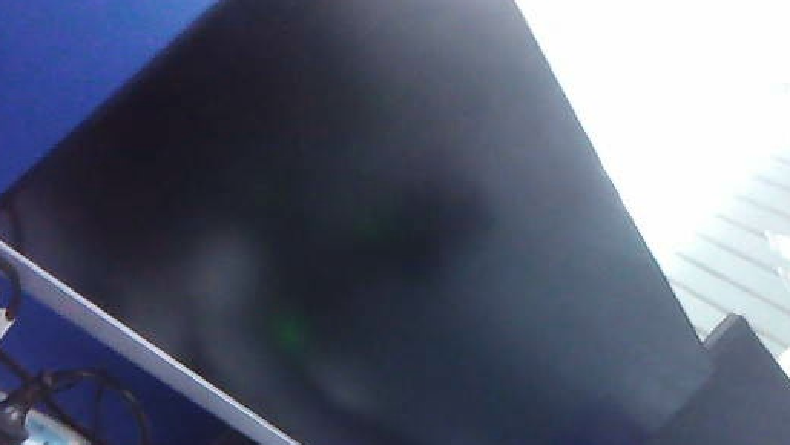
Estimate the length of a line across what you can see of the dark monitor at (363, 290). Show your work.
Physical size ≈ 34.8 cm
Edges: (235, 405), (569, 107)
Size in pixels = √((569 − 235)² + (405 − 107)²) = 448 px
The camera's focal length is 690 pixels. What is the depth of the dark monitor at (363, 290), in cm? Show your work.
Depth = focal length × physical size / size in pixels = 690 × 34.8 / 448 = 53.6 cm
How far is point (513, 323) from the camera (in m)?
0.622
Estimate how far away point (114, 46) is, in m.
0.506
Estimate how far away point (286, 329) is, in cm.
52.1
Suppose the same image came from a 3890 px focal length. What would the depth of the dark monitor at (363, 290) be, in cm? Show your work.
Depth = focal length × physical size / size in pixels = 3890 × 34.8 / 448 = 302.2 cm
